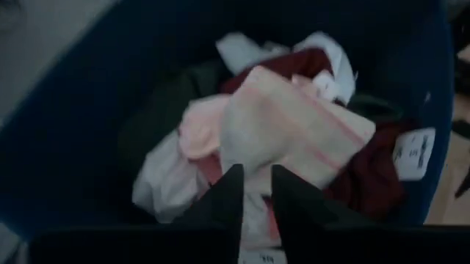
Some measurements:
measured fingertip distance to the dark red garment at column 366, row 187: 4.7 in
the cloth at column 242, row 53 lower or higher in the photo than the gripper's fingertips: higher
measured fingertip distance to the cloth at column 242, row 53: 8.0 in
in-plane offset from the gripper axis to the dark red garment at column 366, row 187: right: 3.5 in; down: 1.8 in
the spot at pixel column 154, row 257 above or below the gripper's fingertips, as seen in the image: below
